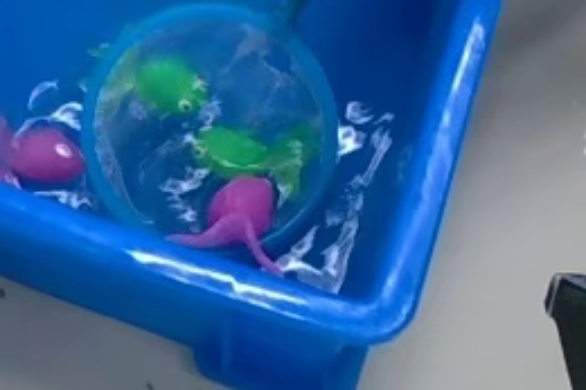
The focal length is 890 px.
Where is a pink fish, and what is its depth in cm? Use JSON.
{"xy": [240, 210], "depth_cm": 23.9}
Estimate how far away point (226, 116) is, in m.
0.257
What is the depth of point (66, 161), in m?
0.252
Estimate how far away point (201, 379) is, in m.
0.248
